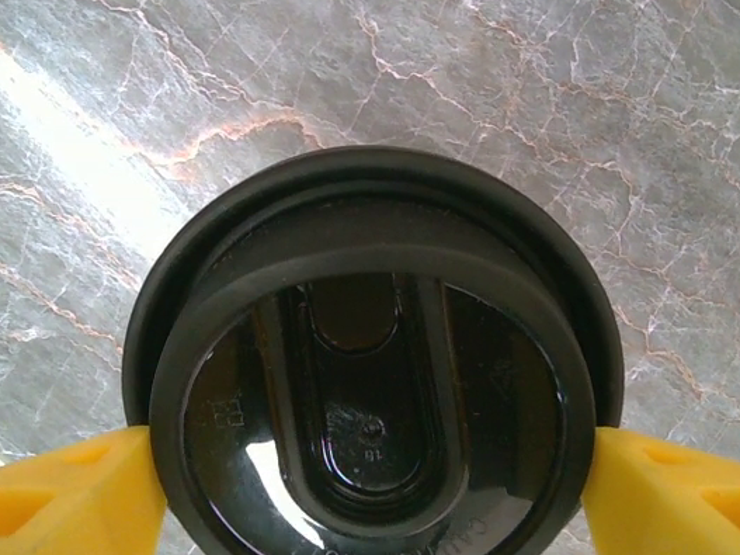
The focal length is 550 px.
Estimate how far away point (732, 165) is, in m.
0.18
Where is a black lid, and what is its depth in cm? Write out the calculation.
Location: (370, 399)
Edge pixels: (124, 368), (621, 368)
Size in pixels = 621 - 124 = 497 px
True size ≈ 9.0 cm
Depth = focal length * true size / size in pixels = 550 * 9.0 / 497 = 10.0 cm
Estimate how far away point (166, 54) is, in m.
0.17
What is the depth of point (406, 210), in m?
0.09
